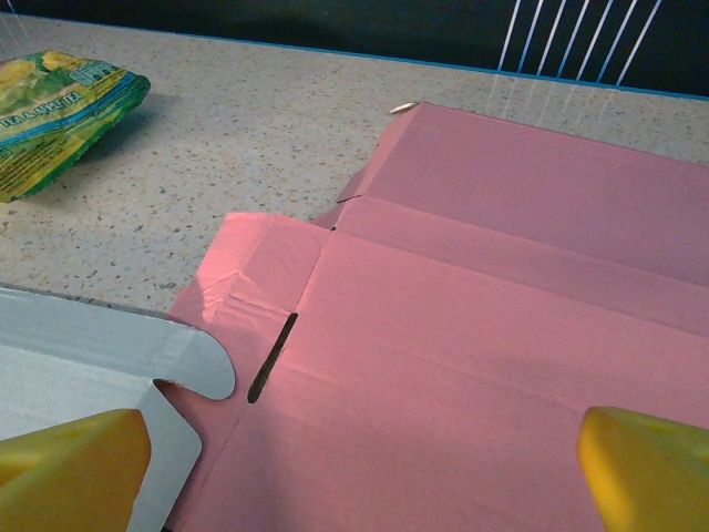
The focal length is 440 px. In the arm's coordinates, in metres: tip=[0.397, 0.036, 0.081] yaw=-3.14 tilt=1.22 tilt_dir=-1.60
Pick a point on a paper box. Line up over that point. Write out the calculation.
Paper box: at (503, 279)
Spot straight below the gripper: (350, 503)
Error right in the image ≈ 0.061 m
Error up in the image ≈ 0.081 m
Image right, in the arm's axes = (cos(yaw), sin(yaw)) = (cos(-3.14), sin(-3.14)) = (-1.000, -0.002)
Image up, in the arm's axes = (-sin(yaw), cos(yaw)) = (0.002, -1.000)
Move = error right × image right + error up × image up = 0.061 × (-1.000, -0.002) + 0.081 × (0.002, -1.000) = (-0.061, -0.081) m
New position = tip + move = (0.397, 0.036) + (-0.061, -0.081) = (0.336, -0.045) m
Length of the move = √((-0.061)² + (-0.081)²) = 0.101 m
Lined up to begin with (within 0.02 m)? 0.101 ≥ 0.02, so no
